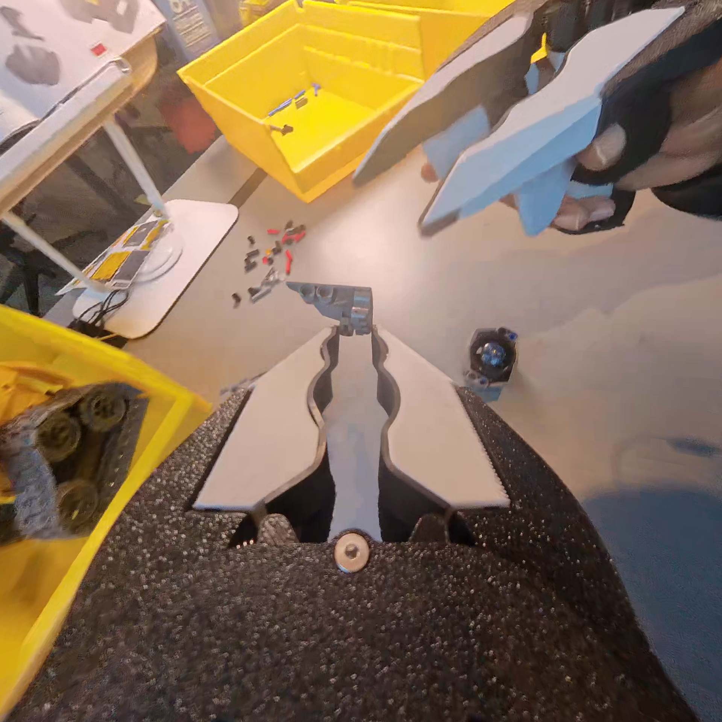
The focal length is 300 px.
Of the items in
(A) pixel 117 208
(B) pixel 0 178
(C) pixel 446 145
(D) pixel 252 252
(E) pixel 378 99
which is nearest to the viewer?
(C) pixel 446 145

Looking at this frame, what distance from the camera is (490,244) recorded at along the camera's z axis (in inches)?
11.83

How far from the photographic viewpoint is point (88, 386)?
26.0 centimetres

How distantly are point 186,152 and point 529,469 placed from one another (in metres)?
2.678

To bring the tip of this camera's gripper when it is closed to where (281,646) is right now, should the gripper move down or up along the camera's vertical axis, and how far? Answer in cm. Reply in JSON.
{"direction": "down", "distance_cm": 5.4}

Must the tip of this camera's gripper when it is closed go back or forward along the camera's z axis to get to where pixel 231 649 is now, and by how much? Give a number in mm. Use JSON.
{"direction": "back", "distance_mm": 111}

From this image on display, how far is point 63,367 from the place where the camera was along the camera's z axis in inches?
14.20

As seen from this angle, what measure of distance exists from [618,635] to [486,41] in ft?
0.704

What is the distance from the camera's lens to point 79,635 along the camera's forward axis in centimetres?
4.5

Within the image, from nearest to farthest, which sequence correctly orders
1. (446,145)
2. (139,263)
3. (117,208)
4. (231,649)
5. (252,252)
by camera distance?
(231,649) → (446,145) → (252,252) → (139,263) → (117,208)

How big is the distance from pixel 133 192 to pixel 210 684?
8.076ft

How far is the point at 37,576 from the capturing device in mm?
255

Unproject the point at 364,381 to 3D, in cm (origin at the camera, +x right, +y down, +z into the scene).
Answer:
(0.3, 1.8, 26.8)

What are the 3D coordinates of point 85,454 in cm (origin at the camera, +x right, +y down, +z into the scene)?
(-25.1, 8.5, 27.6)

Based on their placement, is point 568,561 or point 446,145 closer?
point 568,561

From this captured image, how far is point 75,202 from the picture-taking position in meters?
2.089

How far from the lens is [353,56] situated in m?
0.428

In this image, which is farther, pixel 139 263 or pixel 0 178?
pixel 139 263

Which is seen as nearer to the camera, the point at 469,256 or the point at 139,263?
the point at 469,256

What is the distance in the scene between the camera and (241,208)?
1.410 ft

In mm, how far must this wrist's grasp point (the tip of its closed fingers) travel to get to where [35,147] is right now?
325

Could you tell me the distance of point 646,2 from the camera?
0.365 feet

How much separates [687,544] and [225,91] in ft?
2.390

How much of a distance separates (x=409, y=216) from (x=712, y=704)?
1.323 feet

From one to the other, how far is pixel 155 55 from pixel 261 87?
0.218 m

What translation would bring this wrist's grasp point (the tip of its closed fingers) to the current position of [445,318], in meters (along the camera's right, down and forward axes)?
(0.077, -0.025, 0.124)

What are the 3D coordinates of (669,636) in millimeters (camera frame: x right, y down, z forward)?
(163, 145, 160)
